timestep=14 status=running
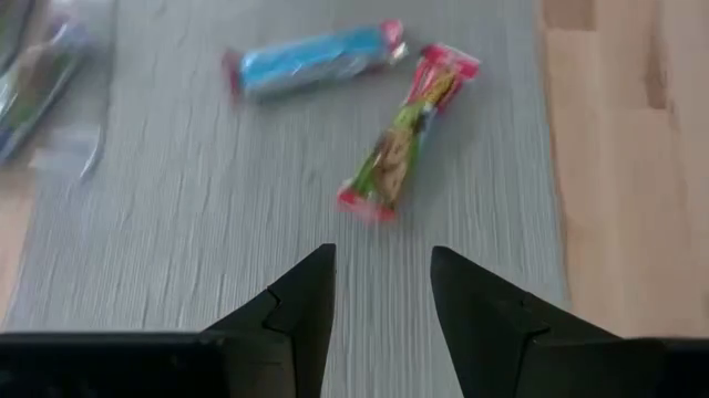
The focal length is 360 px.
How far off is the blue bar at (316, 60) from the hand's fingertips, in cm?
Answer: 19.3 centimetres
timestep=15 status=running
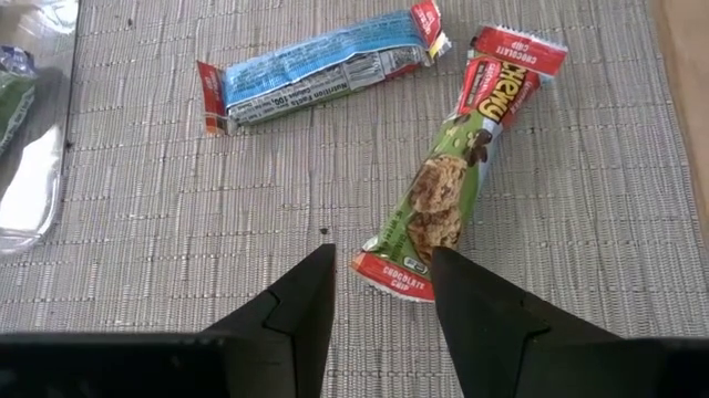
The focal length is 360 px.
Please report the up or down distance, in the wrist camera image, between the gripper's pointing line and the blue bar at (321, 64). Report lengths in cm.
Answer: Up: 5.9 centimetres
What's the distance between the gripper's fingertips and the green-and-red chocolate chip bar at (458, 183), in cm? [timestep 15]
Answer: 6.3 centimetres
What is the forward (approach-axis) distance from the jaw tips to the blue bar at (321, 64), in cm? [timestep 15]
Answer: 9.3 centimetres
